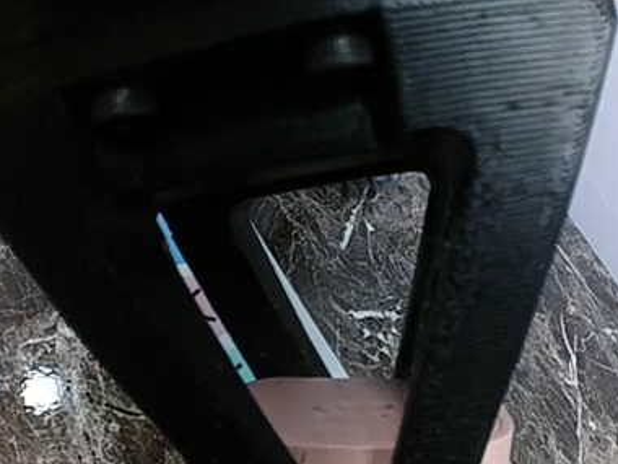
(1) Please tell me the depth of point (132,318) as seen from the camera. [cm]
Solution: 5.3
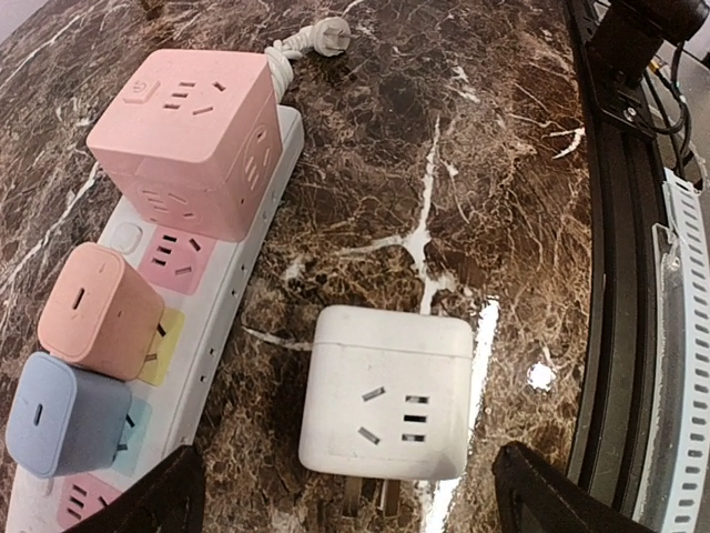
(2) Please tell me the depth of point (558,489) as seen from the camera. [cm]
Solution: 6.4
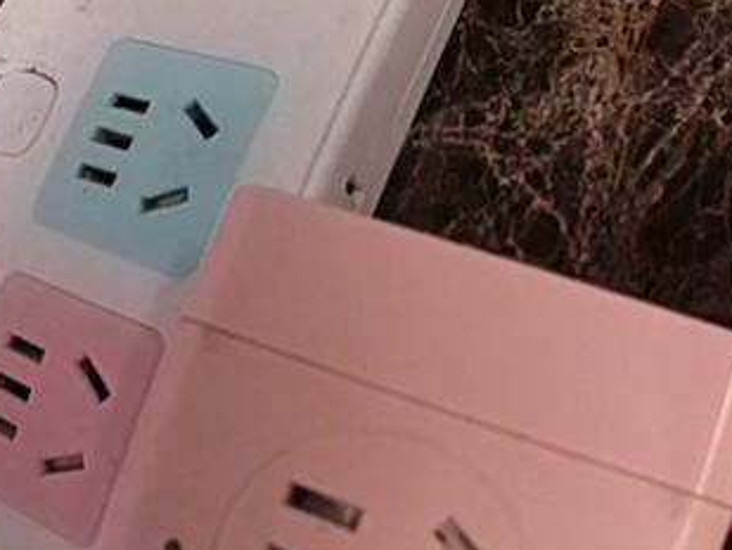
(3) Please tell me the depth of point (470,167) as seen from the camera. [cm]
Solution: 14.2
